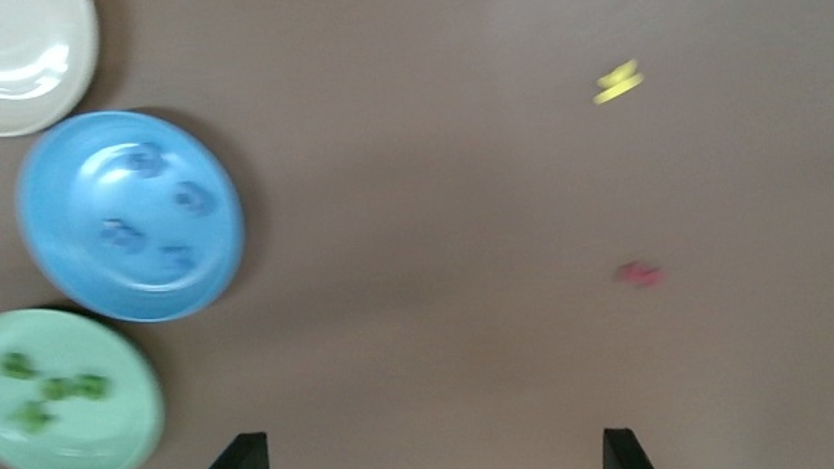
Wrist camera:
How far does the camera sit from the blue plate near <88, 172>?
About 524 mm.
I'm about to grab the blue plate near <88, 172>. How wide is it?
About 204 mm.
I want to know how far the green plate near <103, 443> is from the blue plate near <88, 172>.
About 287 mm.
